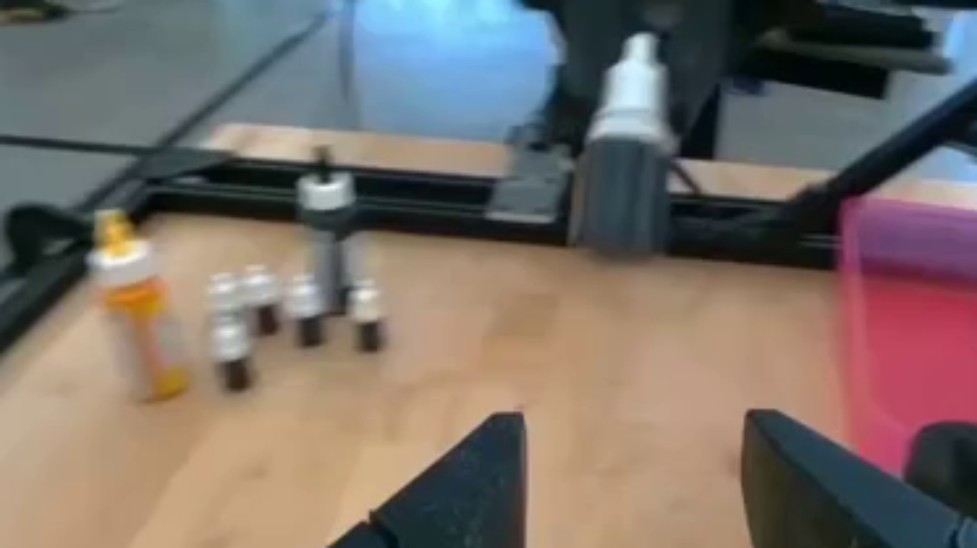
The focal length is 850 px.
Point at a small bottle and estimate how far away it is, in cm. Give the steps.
Position in the image: (153, 357)
Opposite edges: (106, 210), (164, 398)
Apparent span = sqrt((164 - 106)**2 + (398 - 210)**2) = 197 px
True span ~ 11.6 cm
Depth = focal length * true span / apparent span = 850 * 11.6 / 197 = 50.1 cm
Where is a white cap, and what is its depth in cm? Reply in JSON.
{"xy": [368, 297], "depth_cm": 53.4}
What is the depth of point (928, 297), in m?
0.620
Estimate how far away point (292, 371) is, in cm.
53.4
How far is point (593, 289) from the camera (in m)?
0.618
